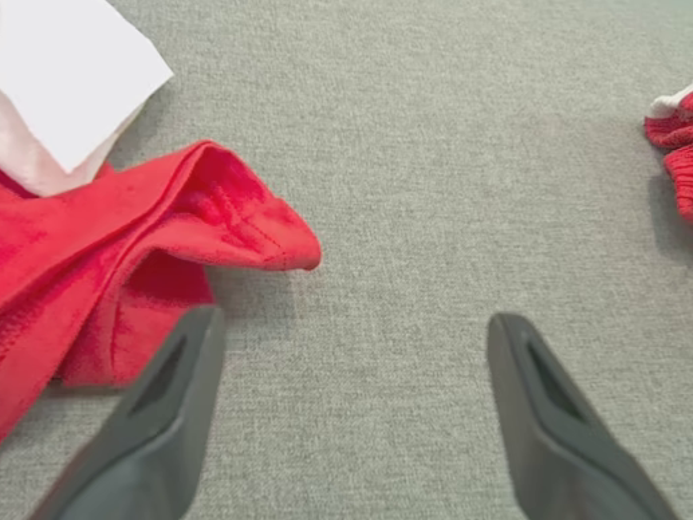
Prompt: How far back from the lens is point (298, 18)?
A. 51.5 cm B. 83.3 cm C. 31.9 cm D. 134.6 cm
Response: C. 31.9 cm

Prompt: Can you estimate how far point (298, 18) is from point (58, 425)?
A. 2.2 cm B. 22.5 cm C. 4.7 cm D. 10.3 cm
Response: B. 22.5 cm

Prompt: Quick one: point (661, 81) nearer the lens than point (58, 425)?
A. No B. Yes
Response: A. No

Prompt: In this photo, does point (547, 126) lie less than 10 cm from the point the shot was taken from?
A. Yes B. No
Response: B. No

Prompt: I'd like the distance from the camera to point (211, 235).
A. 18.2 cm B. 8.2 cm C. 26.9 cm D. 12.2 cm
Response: A. 18.2 cm

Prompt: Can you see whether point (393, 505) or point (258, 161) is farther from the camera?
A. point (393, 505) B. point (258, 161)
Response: B. point (258, 161)

